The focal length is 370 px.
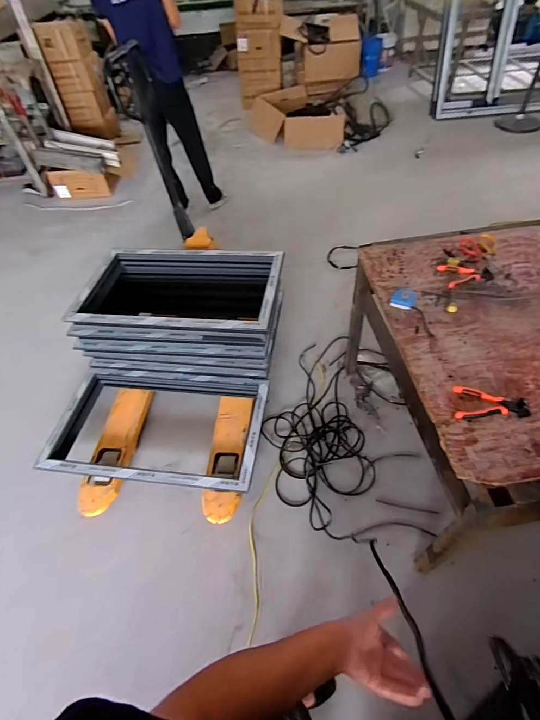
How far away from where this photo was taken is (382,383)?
1.843 metres

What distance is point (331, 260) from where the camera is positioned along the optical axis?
2533 mm

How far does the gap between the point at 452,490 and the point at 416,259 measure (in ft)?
2.537

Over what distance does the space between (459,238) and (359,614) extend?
130.5 centimetres

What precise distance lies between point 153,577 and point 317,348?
132.2 centimetres

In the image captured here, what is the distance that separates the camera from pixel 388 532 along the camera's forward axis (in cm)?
138.6

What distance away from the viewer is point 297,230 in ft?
8.513

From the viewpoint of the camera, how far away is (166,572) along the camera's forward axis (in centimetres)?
147.5

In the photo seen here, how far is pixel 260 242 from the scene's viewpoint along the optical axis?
2.599m

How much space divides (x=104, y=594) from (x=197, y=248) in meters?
1.615

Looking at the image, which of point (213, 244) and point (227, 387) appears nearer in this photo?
point (227, 387)

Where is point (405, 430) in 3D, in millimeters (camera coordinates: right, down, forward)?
(614, 319, 1648)

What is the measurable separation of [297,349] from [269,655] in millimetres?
1686

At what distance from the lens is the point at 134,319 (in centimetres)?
160.9

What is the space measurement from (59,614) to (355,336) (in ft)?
5.291

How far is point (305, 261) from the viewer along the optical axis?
256.9 cm

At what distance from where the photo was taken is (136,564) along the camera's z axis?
1.488 metres

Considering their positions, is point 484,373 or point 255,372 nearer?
point 484,373

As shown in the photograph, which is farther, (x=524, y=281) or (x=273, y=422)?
(x=273, y=422)

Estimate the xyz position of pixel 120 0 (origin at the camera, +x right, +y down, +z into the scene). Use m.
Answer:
(-0.795, -1.917, 2.100)

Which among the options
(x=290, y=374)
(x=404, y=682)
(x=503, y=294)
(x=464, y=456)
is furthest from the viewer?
(x=290, y=374)

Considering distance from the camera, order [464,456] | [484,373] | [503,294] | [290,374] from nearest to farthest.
[464,456]
[484,373]
[503,294]
[290,374]

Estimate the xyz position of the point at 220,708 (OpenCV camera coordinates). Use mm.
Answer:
(-51, 357, 370)
